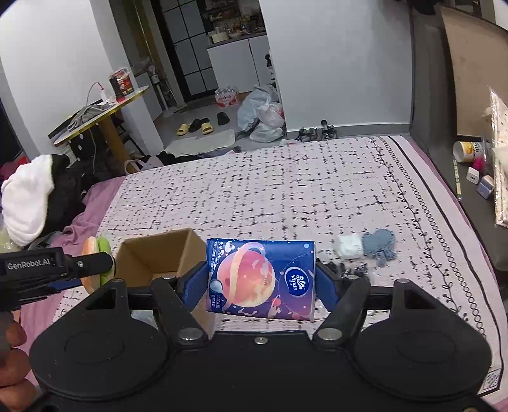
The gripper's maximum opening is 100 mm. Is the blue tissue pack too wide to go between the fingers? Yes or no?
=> no
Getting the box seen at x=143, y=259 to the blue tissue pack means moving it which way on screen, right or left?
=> right
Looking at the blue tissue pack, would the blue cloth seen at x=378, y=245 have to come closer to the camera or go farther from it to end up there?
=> closer
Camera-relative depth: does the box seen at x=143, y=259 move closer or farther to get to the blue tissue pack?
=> closer
